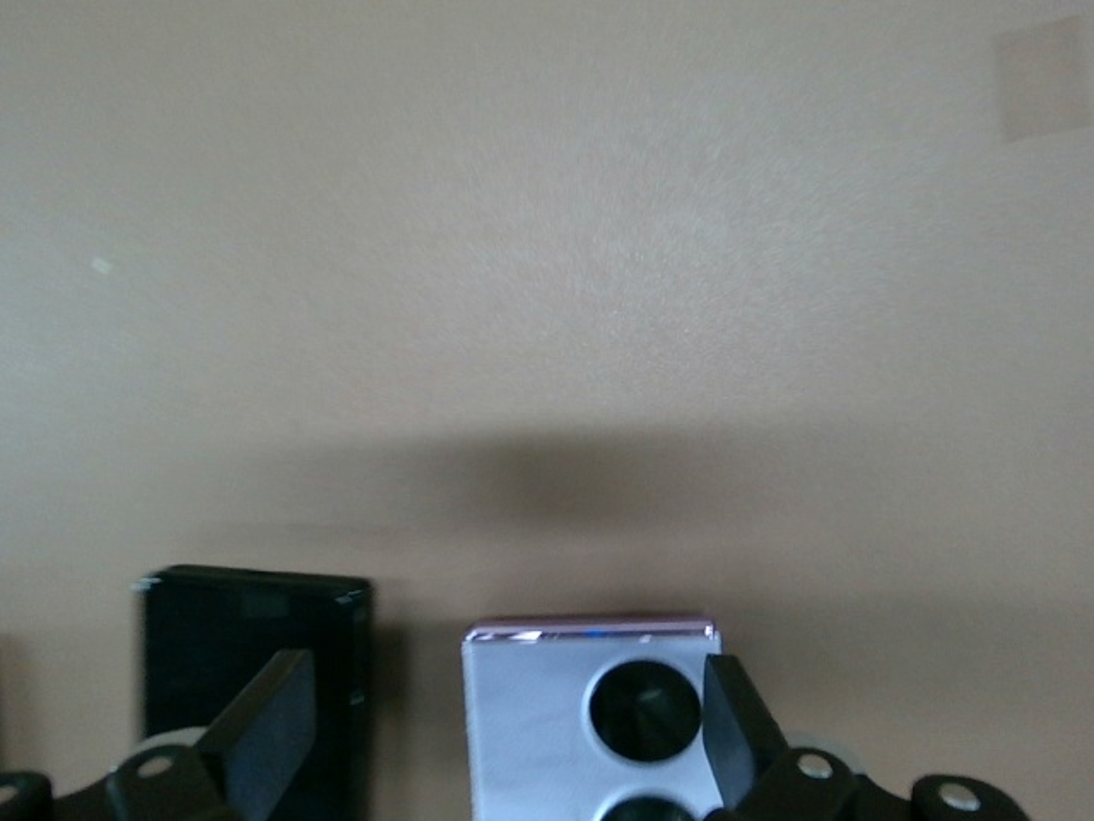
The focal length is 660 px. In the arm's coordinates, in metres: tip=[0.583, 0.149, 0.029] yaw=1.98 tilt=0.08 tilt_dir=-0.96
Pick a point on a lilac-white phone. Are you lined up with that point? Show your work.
Lilac-white phone: pixel (564, 708)
Spot straight below the gripper: (525, 619)
Error right in the image ~ 0.012 m
Error up in the image ~ -0.024 m
Image right, in the arm's axes = (cos(yaw), sin(yaw)) = (cos(1.98), sin(1.98)) = (-0.398, 0.917)
Image up, in the arm's axes = (-sin(yaw), cos(yaw)) = (-0.917, -0.398)
Move = error right * image right + error up * image up = 0.012 * (-0.398, 0.917) + (-0.024) * (-0.917, -0.398) = (0.017, 0.021) m
New position = tip + move = (0.583, 0.149) + (0.017, 0.021) = (0.600, 0.170) m
Length of the move = sqrt(0.017**2 + 0.021**2) = 0.027 m
Lined up (within 0.02 m)? 0.027 >= 0.02, so no
